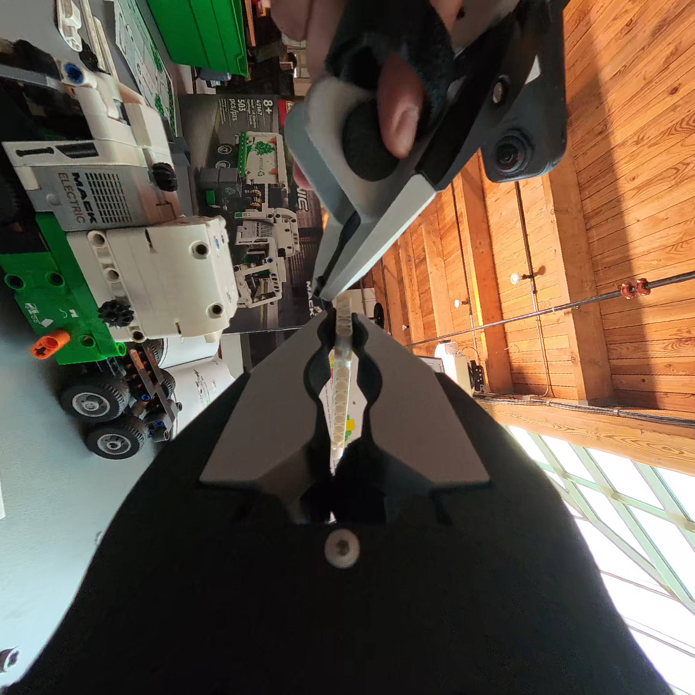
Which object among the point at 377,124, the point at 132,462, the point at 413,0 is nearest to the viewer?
the point at 413,0

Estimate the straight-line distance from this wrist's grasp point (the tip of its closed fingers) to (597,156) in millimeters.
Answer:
3490

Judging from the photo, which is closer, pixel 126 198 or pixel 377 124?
pixel 377 124

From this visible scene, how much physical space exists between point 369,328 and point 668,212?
3.079m

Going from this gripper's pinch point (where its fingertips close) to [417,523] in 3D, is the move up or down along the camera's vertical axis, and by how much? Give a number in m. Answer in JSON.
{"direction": "down", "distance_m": 0.048}

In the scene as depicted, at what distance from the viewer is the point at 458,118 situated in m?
0.112

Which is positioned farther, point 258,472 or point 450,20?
point 450,20

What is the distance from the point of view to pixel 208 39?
0.386 m

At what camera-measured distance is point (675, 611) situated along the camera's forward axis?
13.329ft

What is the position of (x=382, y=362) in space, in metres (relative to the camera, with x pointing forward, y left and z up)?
(0.099, -0.012, -0.005)

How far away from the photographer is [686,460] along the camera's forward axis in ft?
5.339

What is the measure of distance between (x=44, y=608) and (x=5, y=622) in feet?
0.065

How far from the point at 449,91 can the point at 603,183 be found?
3359mm

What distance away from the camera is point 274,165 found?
0.446 m

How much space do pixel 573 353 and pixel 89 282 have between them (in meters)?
3.202

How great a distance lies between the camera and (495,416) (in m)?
3.253

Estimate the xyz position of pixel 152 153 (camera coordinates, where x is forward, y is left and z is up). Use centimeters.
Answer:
(15.1, 10.1, 10.0)

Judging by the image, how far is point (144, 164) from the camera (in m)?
0.141

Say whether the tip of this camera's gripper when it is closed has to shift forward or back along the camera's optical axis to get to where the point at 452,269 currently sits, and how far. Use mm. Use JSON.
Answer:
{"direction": "forward", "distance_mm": 4720}

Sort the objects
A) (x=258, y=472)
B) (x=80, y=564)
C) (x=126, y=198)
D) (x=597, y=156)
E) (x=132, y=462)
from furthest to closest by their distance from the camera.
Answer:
(x=597, y=156) > (x=132, y=462) > (x=80, y=564) > (x=126, y=198) > (x=258, y=472)

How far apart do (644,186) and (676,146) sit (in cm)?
25.7

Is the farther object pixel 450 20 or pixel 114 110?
pixel 114 110

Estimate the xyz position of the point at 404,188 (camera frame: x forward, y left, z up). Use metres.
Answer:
(0.116, -0.023, 0.063)

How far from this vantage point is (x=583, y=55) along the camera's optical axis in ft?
8.062

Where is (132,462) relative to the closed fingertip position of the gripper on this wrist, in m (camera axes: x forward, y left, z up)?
(0.072, 0.165, -0.104)

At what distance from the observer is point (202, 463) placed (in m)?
0.068

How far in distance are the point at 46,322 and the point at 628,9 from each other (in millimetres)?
3829
